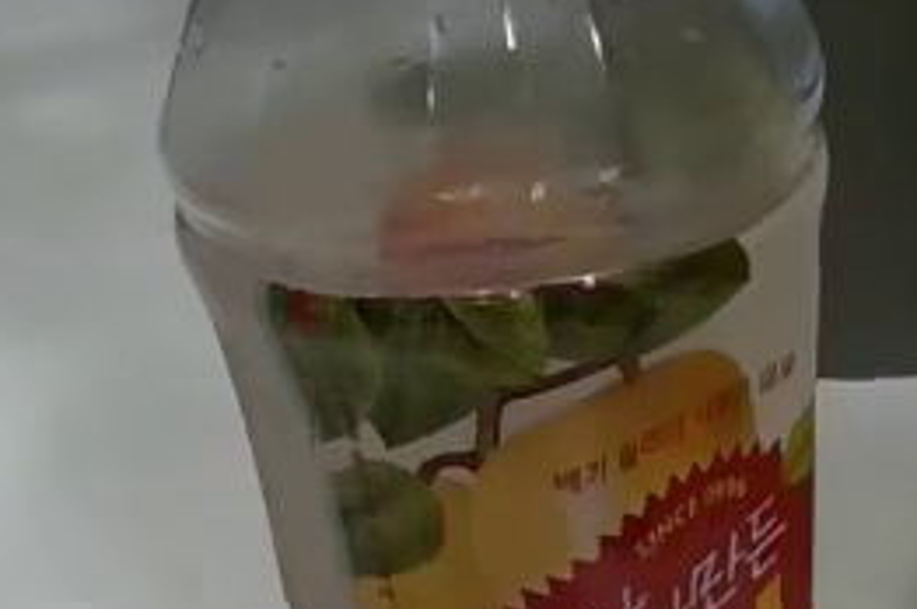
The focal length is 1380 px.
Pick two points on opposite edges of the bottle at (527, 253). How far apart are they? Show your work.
Real size ≈ 6.1 cm
Endpoints: (183, 253), (813, 253)
Apparent size = 813 − 183 = 630 px
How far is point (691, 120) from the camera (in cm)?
11.9
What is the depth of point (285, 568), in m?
0.154
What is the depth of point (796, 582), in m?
0.159
